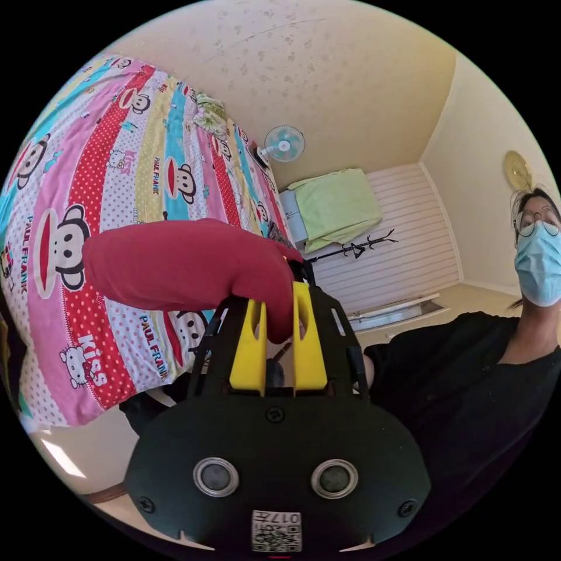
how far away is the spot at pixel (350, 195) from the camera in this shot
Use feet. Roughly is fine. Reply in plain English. The camera is 8 feet from the spot at pixel (350, 195).
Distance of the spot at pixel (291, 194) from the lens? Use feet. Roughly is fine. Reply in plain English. Its depth is about 8 feet.
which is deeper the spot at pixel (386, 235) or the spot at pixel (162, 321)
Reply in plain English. It's the spot at pixel (386, 235).
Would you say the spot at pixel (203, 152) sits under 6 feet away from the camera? Yes.
